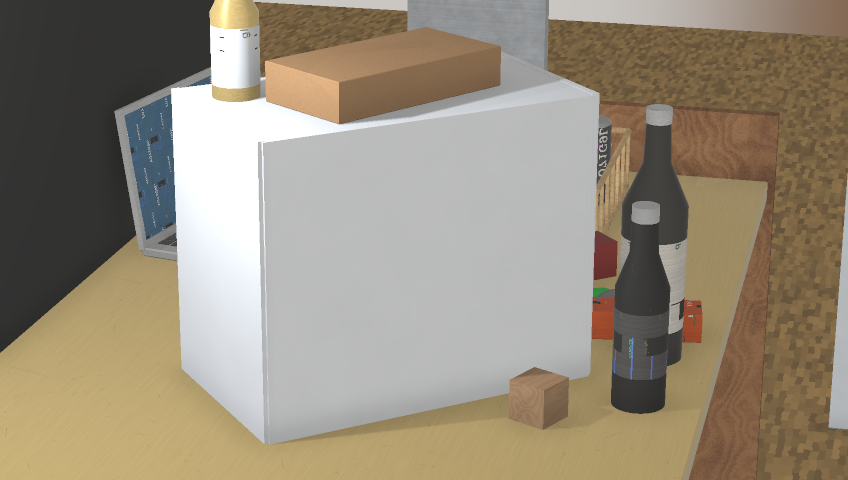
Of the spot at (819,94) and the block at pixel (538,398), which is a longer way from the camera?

The spot at (819,94).

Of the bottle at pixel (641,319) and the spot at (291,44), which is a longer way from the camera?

The spot at (291,44).

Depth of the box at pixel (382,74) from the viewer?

2.2 m.

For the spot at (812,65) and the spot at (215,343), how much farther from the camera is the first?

4.1 m.

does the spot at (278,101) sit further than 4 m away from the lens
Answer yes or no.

No.

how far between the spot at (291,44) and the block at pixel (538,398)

4.5 m.

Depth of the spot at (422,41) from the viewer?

2.3 m.

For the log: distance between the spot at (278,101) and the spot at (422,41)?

0.2 m.

